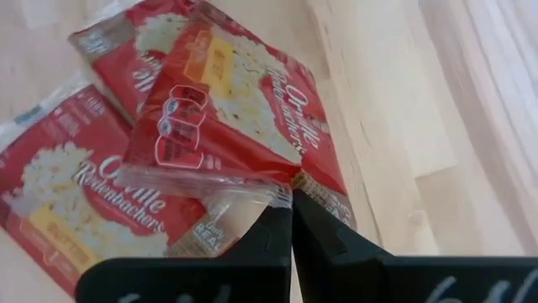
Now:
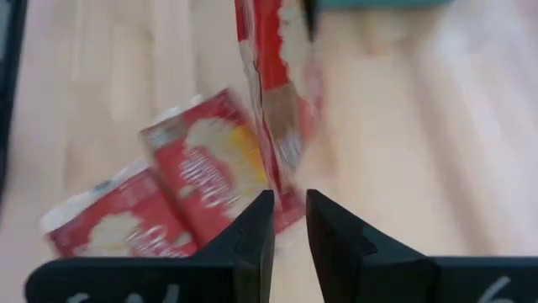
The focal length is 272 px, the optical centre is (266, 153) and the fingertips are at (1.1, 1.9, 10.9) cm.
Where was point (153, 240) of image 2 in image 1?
[110, 174]
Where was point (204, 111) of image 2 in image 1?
[153, 7]
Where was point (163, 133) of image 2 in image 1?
[101, 36]
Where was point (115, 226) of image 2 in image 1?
[57, 162]
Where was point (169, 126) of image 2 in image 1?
[108, 28]
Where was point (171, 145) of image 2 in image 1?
[113, 52]
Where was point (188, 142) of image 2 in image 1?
[137, 47]
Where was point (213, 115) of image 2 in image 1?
[166, 11]
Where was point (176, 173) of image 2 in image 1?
[127, 88]
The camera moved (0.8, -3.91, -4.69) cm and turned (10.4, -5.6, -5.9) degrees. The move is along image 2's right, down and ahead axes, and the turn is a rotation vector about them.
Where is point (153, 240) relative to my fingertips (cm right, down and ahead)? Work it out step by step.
Match in image 1: (110, 174)
Lens distortion: small
With the camera's turn undone = (110, 174) rotated by (-10.4, 5.6, 5.9) degrees = (136, 208)
Shift in y = 208 - 240 = -32 px
Pixels from centre = 208 - 153 = 55 px
Depth = (focal length * move down - pixels from centre * move ahead) / shift = (272 * (-3.91) - 55 * (-4.69)) / (-32) = (-1063.52 - (-257.95)) / (-32) = -805.57 / (-32) = 25.2 cm
Right of the camera = (x - centre x) * depth / focal length = (153 - 266) * 25.2 / 272 = -10.5 cm
Down from the camera = (y - centre y) * depth / focal length = (240 - 153) * 25.2 / 272 = 8.1 cm
Offset = (right, down, depth) - fingertips = (-10.5, 8.1, 25.2) - (1.1, 1.9, 10.9) = (-11.6, 6.2, 14.3) cm
Between the fingers? no
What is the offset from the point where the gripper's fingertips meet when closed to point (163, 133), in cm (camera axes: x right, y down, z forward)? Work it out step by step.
Match in image 1: (101, 36)
Lens distortion: small
With the camera's turn undone = (101, 36) rotated by (-10.4, 5.6, 5.9) degrees = (153, 82)
Shift in y = 82 - 133 = -51 px
Pixels from centre = 82 - 153 = -71 px
Depth = (focal length * move down - pixels from centre * move ahead) / shift = (272 * (-3.91) - (-71) * (-4.69)) / (-51) = (-1063.52 - 332.99) / (-51) = -1396.51 / (-51) = 27.4 cm
Right of the camera = (x - centre x) * depth / focal length = (163 - 266) * 27.4 / 272 = -10.4 cm
Down from the camera = (y - centre y) * depth / focal length = (133 - 153) * 27.4 / 272 = -2.0 cm
Offset = (right, down, depth) - fingertips = (-10.4, -2.0, 27.4) - (1.1, 1.9, 10.9) = (-11.5, -3.9, 16.5) cm
Between the fingers? no
